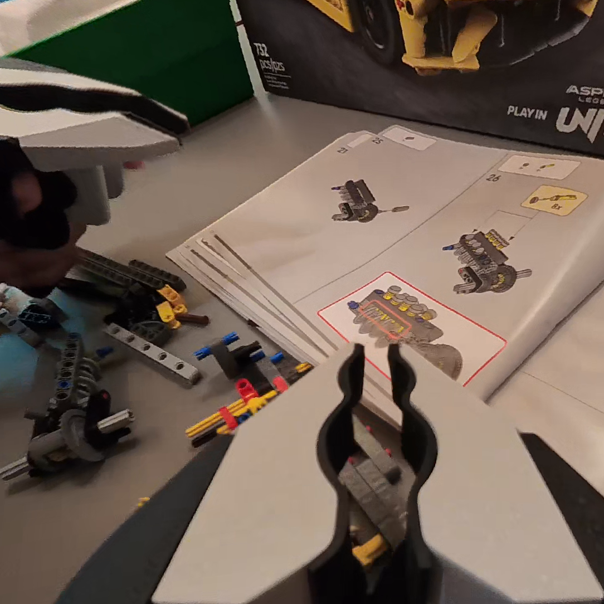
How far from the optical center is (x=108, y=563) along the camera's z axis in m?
0.069

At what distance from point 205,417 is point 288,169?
0.793ft

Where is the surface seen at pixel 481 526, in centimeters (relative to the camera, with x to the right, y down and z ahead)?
(2.9, 3.7, 6.4)

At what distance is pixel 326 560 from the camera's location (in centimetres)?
6.3

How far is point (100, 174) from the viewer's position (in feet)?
0.879

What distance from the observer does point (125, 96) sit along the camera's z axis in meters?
0.266

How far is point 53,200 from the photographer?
0.887 feet

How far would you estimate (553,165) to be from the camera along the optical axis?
0.271m

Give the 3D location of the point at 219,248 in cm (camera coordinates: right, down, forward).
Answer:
(-5.5, -3.3, 35.5)

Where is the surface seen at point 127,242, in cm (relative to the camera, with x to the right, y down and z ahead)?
(-13.1, -3.9, 40.3)

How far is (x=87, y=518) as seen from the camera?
0.223 metres

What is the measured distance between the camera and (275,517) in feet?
0.238

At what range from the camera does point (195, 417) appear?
0.815 feet
